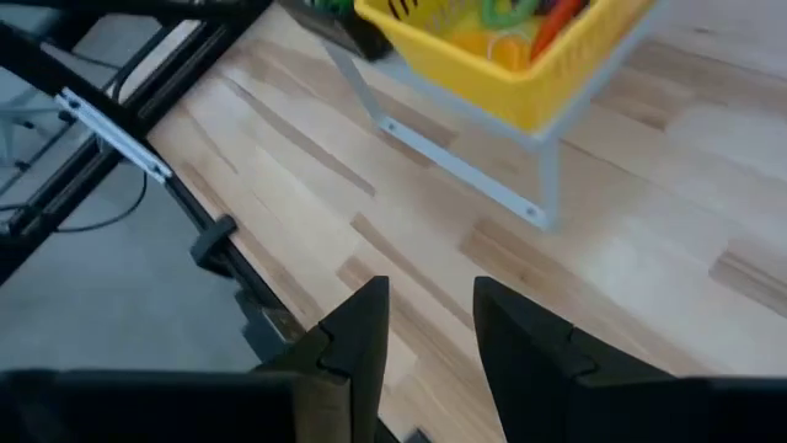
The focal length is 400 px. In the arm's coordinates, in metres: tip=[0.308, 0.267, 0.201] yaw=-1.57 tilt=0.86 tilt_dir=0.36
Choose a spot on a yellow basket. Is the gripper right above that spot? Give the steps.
Yellow basket: at (523, 96)
Where the gripper would land: (521, 364)
Gap right in the picture ≈ 0.031 m
Gap up in the picture ≈ 0.089 m
Picture right, in the arm's axes = (cos(yaw), sin(yaw)) = (cos(-1.57), sin(-1.57)) = (0.001, -1.000)
Picture up, in the arm's axes = (-sin(yaw), cos(yaw)) = (1.000, 0.001)
Move = gap right · picture right + gap up · picture up = 0.031 · (0.001, -1.000) + 0.089 · (1.000, 0.001) = (0.089, -0.031) m
Goal = tip + move = (0.308, 0.267) + (0.089, -0.031) = (0.397, 0.236) m
Length of the move = √(0.089² + (-0.031)²) = 0.094 m
Lined up (within 0.02 m)? 0.094 ≥ 0.02, so no
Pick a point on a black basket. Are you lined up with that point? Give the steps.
Black basket: at (346, 30)
Where the gripper would land: (521, 364)
Gap right in the picture ≈ -0.059 m
Gap up in the picture ≈ 0.171 m
Picture right, in the arm's axes = (cos(yaw), sin(yaw)) = (cos(-1.57), sin(-1.57)) = (0.001, -1.000)
Picture up, in the arm's axes = (-sin(yaw), cos(yaw)) = (1.000, 0.001)
Move = gap right · picture right + gap up · picture up = -0.059 · (0.001, -1.000) + 0.171 · (1.000, 0.001) = (0.171, 0.059) m
Goal = tip + move = (0.308, 0.267) + (0.171, 0.059) = (0.479, 0.326) m
Length of the move = √(0.171² + 0.059²) = 0.181 m
Lined up (within 0.02 m)? 0.181 ≥ 0.02, so no
